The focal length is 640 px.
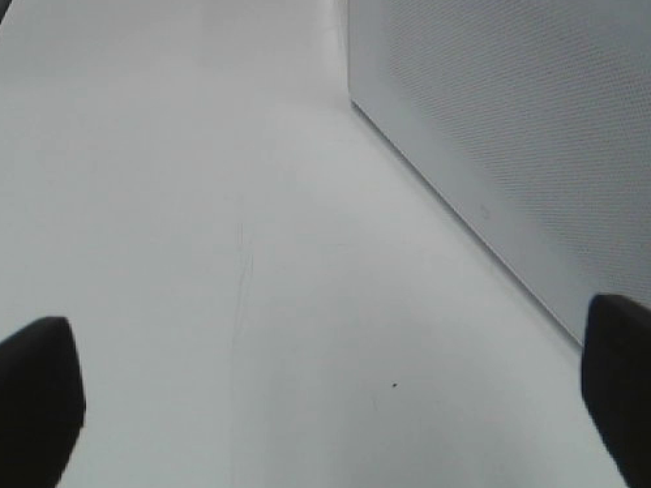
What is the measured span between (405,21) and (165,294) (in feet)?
0.80

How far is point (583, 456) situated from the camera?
0.37 m

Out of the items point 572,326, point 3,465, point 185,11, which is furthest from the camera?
point 185,11

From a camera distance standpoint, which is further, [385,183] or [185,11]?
[185,11]

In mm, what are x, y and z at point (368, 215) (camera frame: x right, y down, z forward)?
(32, -21, 476)

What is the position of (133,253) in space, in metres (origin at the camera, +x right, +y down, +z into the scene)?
(-0.137, 0.007, 0.464)

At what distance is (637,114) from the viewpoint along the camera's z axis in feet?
0.92

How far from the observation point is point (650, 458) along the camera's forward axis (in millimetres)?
103

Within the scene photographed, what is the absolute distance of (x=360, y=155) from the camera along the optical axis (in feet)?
1.69

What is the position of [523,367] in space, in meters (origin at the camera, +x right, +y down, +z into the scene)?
(0.121, 0.075, 0.400)

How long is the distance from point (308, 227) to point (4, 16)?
429mm

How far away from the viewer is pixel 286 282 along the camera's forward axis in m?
0.44

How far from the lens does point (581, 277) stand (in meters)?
0.37

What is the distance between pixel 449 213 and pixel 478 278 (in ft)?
0.20

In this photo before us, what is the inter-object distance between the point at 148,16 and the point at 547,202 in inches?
18.20

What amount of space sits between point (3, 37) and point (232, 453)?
0.49 metres

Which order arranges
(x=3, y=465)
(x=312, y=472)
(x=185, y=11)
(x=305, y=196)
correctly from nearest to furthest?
(x=3, y=465)
(x=312, y=472)
(x=305, y=196)
(x=185, y=11)

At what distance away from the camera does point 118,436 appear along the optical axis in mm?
387

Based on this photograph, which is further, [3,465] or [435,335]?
[435,335]

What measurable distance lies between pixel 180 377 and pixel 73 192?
0.615 ft

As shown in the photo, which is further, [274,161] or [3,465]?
[274,161]

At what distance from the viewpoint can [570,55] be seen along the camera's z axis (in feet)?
0.98

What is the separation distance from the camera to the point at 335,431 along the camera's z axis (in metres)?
0.38
